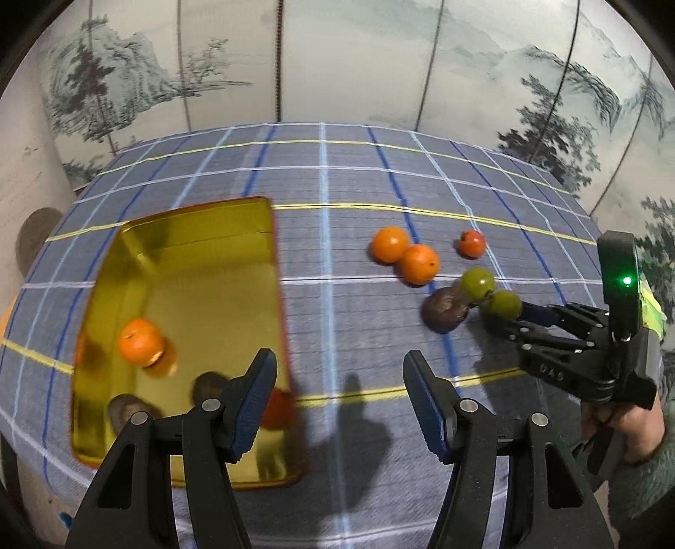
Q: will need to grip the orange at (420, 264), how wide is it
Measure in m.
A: My estimate is 0.036 m.
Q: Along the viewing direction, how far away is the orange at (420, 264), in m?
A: Close to 0.225 m.
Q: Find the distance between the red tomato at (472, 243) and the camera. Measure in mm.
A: 259 mm, roughly.
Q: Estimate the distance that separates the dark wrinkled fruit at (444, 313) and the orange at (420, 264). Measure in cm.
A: Roughly 5.0 cm.
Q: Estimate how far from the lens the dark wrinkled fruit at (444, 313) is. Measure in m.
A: 0.204 m from the camera.
